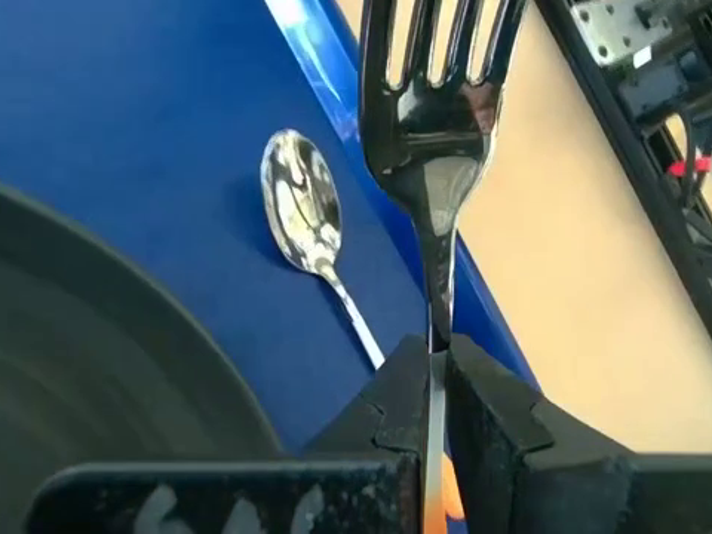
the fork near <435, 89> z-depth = 0.098 m
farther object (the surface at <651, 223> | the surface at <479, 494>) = The surface at <651, 223>
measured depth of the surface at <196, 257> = 0.189 m
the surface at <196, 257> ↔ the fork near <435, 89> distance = 0.124 m
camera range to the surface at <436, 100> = 0.099 m
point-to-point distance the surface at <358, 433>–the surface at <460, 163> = 0.061 m
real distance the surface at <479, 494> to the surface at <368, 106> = 0.075 m
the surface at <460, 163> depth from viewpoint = 0.100 m
